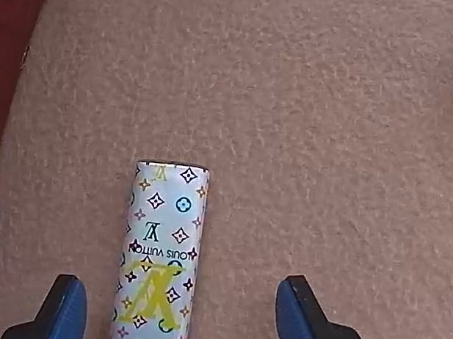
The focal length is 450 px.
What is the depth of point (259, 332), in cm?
12.9
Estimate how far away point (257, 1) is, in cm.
15.4
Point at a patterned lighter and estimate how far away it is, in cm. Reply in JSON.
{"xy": [167, 213], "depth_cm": 13.2}
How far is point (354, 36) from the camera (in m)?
0.146
